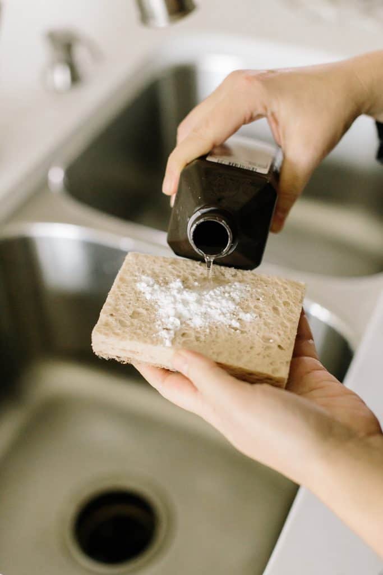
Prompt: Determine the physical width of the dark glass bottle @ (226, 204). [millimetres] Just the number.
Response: 66

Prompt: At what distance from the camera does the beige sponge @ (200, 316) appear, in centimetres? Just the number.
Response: 59.0

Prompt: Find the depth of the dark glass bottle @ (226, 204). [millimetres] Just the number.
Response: 566

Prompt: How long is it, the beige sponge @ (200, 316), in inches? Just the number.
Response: 5.2

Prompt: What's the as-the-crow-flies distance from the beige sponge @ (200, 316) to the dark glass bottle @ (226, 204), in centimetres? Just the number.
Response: 8.0

